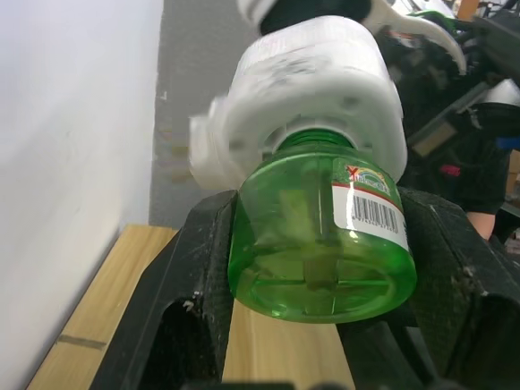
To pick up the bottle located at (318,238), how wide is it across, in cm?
3.8
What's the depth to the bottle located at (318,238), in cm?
6.7
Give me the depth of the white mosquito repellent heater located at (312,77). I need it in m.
0.091
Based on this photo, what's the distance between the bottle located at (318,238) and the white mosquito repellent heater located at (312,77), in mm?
45
